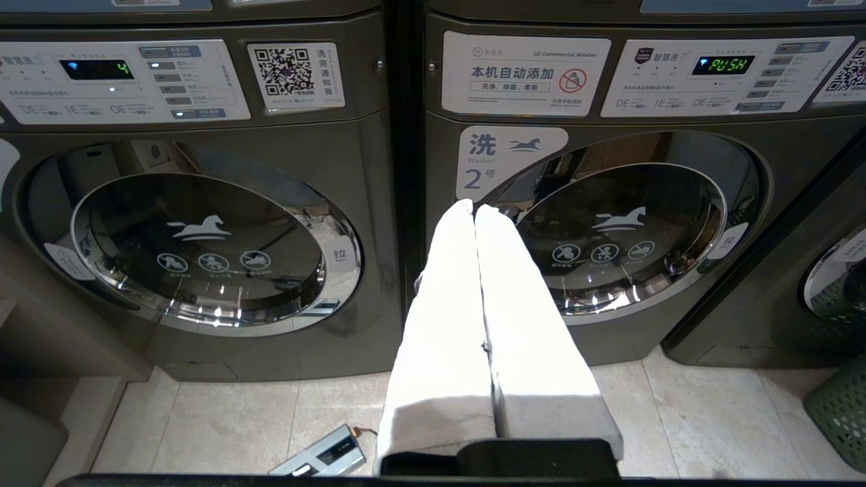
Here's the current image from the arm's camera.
[request] Which of the floor tile at (728,442) or the washer at (639,120) would a ball rolled straight from the camera at constant speed hit first, if aimed at each in turn?
[reply] the washer
[request] To tow the washer at (639,120) toward the nearer side edge of the picture, do you pull it right?
[reply] yes
[request] If a pan meant to centre the washer at (639,120) went the wrong way, which edge of the view would the washer at (639,120) drift toward, left or right?
[reply] right
[request] In pixel coordinates with the origin at the top-left and y increasing downward, which has the larger y value: the washer at (639,120) or the floor tile at (728,442)?
[reply] the floor tile
[request] Tearing strips off a print of this image starting at its bottom, which of the floor tile at (728,442) or the washer at (639,120) is torn away first?
[reply] the floor tile
